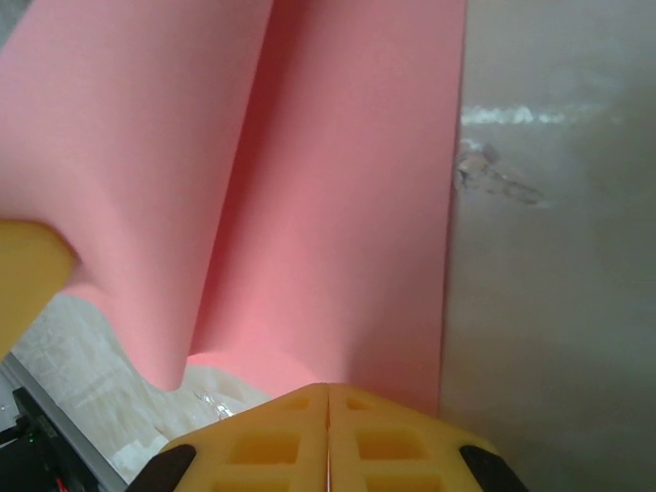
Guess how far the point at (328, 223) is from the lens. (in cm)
8.2

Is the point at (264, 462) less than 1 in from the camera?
no

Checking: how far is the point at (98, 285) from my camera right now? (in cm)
11.0

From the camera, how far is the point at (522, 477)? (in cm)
7.2

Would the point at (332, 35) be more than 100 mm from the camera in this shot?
no

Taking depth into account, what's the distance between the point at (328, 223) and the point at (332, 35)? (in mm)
35

